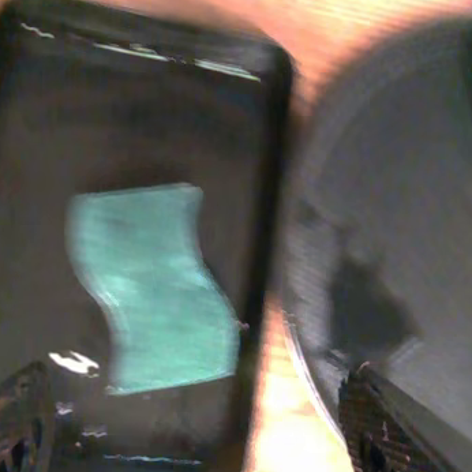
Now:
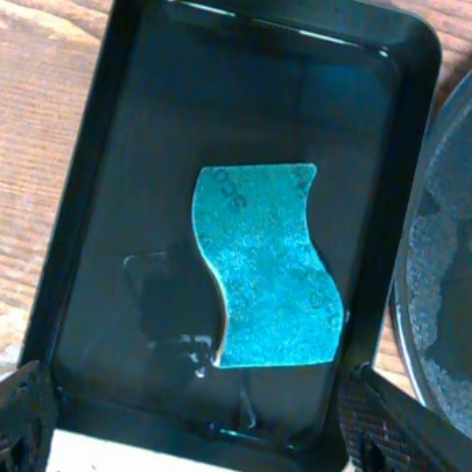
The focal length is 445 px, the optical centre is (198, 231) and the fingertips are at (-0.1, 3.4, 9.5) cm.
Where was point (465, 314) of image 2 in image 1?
[353, 314]
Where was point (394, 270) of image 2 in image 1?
[280, 281]
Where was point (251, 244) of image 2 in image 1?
[138, 269]
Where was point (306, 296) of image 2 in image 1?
[197, 315]
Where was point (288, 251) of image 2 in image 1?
[177, 273]
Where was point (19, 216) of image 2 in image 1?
out of view
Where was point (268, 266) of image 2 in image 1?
[157, 289]
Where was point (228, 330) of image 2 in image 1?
[119, 356]
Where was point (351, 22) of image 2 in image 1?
[224, 53]
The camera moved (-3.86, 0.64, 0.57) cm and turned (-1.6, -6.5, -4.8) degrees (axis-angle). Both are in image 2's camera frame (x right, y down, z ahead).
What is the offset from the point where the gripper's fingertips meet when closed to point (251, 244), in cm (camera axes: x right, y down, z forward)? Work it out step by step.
In image 1: (138, 269)
Lens distortion: small
With the camera's turn undone = (138, 269) rotated by (1.6, 6.5, 4.8) degrees = (186, 253)
Parallax in x = 186 − 251 = -65 px
Pixels from centre = 186 − 198 = -12 px
Depth = (focal length × move right − pixels from centre × move ahead) ÷ parallax = (445 × (-3.86) − (-12) × 0.57) ÷ (-65) = (-1717.7 − (-6.84)) ÷ (-65) = -1710.86 ÷ (-65) = 26.3 cm
Right of the camera = (x − centre x) × depth ÷ focal length = (251 − 198) × 26.3 ÷ 445 = 3.1 cm
Down from the camera = (y − centre y) × depth ÷ focal length = (244 − 231) × 26.3 ÷ 445 = 0.8 cm
From the fingertips = (right, down, depth) − fingertips = (3.1, 0.8, 26.3) − (-0.1, 3.4, 9.5) = (3.2, -2.6, 16.8) cm
If I closed now, would that point be between the fingertips? no
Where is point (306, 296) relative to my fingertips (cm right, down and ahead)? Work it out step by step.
In image 1: (197, 315)
Lens distortion: small
With the camera's turn undone = (197, 315) rotated by (1.6, 6.5, 4.8) degrees = (241, 304)
Parallax in x = 241 − 306 = -65 px
Pixels from centre = 241 − 198 = 43 px
Depth = (focal length × move right − pixels from centre × move ahead) ÷ parallax = (445 × (-3.86) − 43 × 0.57) ÷ (-65) = (-1717.7 − 24.51) ÷ (-65) = -1742.21 ÷ (-65) = 26.8 cm
Right of the camera = (x − centre x) × depth ÷ focal length = (306 − 198) × 26.8 ÷ 445 = 6.5 cm
Down from the camera = (y − centre y) × depth ÷ focal length = (296 − 231) × 26.8 ÷ 445 = 3.9 cm
From the fingertips = (right, down, depth) − fingertips = (6.5, 3.9, 26.8) − (-0.1, 3.4, 9.5) = (6.6, 0.5, 17.3) cm
If I closed now, would that point be between the fingertips? no
